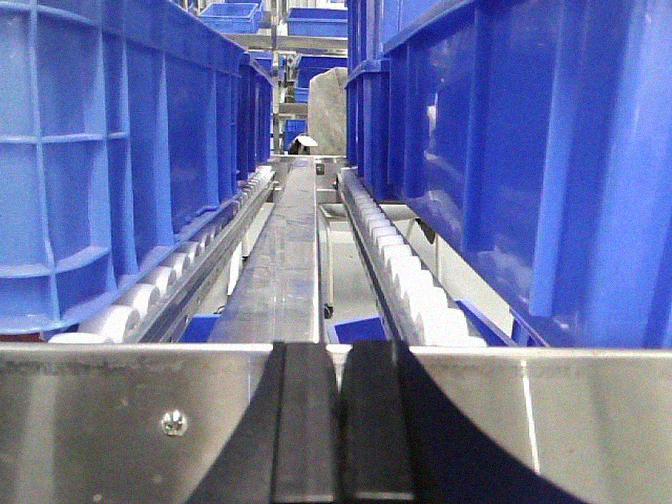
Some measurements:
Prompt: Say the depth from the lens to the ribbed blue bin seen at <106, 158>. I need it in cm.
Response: about 24.8cm

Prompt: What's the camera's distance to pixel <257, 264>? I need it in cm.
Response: about 32.4cm

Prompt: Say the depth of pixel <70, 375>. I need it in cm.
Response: about 13.2cm

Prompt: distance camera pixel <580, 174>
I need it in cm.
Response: about 20.3cm

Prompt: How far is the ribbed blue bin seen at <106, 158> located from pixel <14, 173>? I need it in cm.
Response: about 4.7cm

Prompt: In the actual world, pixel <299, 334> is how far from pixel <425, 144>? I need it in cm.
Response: about 25.7cm

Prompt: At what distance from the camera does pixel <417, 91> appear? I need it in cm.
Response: about 48.4cm

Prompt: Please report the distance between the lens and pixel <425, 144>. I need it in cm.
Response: about 46.7cm

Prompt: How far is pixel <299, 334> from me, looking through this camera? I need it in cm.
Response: about 27.3cm

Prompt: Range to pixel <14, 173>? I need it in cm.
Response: about 20.6cm

